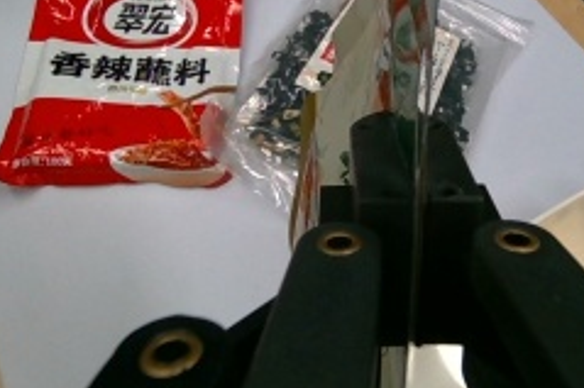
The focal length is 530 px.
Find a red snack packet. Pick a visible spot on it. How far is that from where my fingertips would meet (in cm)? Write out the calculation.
Where the fingertips would meet: pixel (393, 148), depth ≈ 11.2 cm
Red snack packet: pixel (125, 84), depth ≈ 38.0 cm
Forward = object depth - fingertip depth = 38.0 - 11.2 = 26.8 cm
Right of the fingertips ≈ -17.0 cm
Down from the fingertips ≈ -3.0 cm
Total distance = √(forward² + right² + down²) = √(26.8² + (-17.0)² + (-3.0)²) = 31.9 cm
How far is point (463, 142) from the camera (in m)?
0.399
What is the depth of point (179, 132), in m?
0.362
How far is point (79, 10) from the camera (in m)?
0.411
